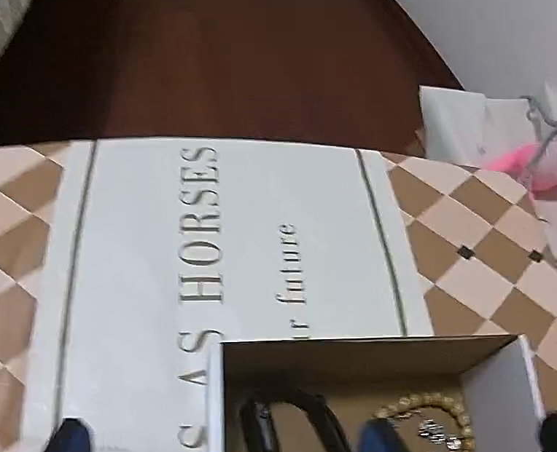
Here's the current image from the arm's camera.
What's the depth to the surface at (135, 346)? 0.259 m.
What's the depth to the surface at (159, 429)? 0.231 m.
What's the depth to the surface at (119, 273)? 0.288 m.
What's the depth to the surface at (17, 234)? 0.292 m.
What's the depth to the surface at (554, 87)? 0.864 m.
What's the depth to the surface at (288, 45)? 1.349 m.
